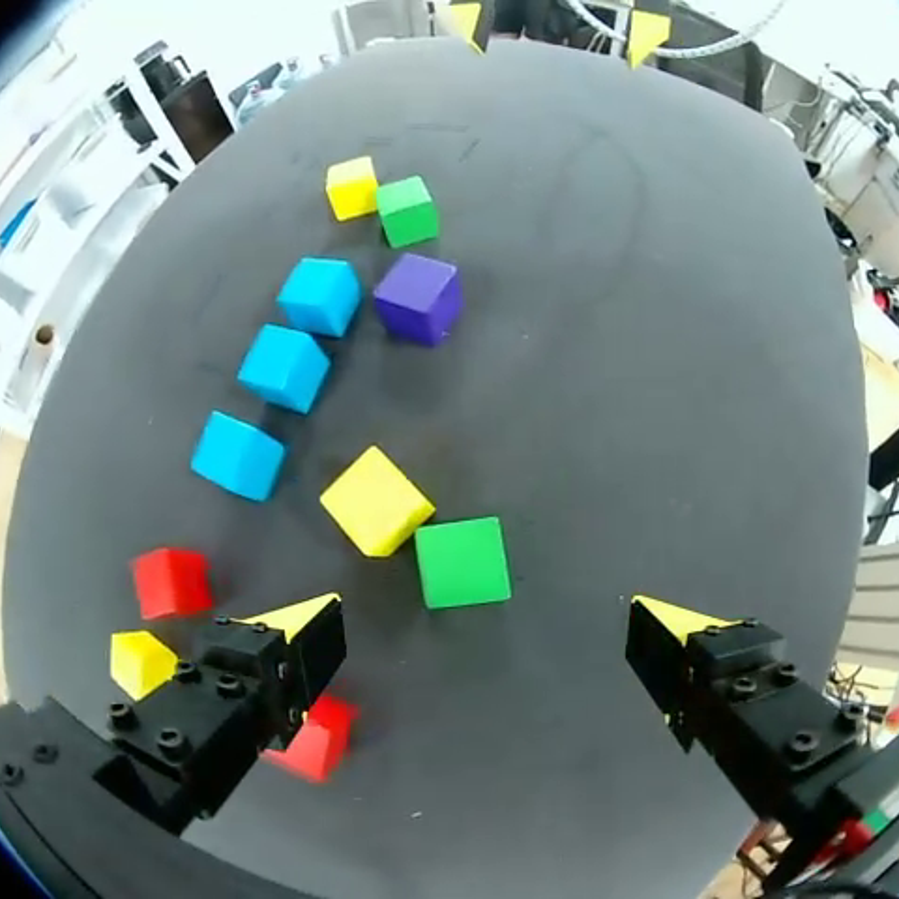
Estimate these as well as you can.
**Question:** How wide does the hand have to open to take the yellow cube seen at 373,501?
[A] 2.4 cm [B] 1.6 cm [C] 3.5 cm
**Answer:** C

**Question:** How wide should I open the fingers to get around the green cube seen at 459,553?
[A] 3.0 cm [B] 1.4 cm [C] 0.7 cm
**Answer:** A

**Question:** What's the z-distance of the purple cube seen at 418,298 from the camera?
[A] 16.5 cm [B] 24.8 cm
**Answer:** A

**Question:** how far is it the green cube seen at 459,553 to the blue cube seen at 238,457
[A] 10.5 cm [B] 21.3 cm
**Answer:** A

